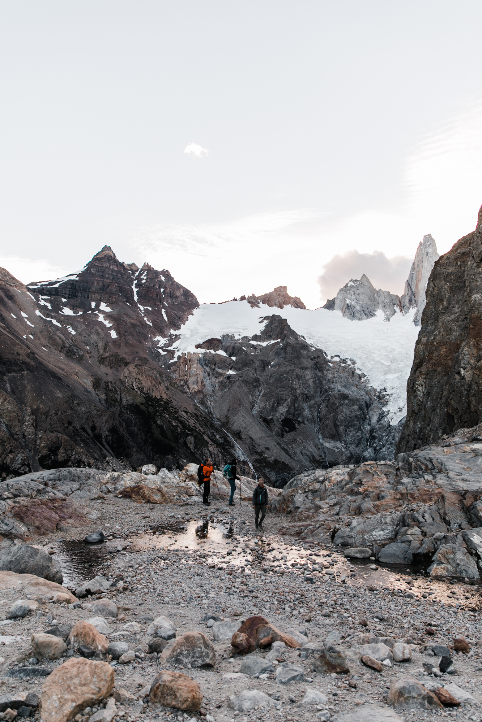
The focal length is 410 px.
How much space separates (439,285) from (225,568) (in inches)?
2022

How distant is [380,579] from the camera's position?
507 inches

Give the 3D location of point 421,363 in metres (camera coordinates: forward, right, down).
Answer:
(53.31, 23.24, 0.30)

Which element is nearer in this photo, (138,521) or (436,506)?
(436,506)

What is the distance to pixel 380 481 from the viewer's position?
23125 millimetres

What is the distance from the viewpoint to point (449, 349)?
48656 millimetres

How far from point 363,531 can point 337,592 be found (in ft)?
20.9

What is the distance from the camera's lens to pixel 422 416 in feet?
163

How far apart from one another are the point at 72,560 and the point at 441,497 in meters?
14.8

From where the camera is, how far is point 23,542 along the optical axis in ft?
56.7

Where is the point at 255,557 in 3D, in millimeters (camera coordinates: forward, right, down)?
(15289, 533, 7245)

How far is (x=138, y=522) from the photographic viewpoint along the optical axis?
21875 mm

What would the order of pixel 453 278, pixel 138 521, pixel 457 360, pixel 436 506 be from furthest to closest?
pixel 453 278, pixel 457 360, pixel 138 521, pixel 436 506

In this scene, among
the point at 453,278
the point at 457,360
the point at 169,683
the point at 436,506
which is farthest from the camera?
the point at 453,278

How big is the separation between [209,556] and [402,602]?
7.17 meters

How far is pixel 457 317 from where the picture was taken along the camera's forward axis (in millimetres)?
49625

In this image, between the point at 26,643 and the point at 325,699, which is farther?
the point at 26,643

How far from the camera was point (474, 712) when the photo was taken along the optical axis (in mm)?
5293

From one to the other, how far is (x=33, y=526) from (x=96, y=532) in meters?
3.16

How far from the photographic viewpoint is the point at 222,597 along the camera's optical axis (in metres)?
11.0

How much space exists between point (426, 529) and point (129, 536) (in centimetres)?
1270

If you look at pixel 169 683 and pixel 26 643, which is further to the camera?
pixel 26 643

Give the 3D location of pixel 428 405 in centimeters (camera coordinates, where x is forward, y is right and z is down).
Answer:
(4884, 2206, 530)
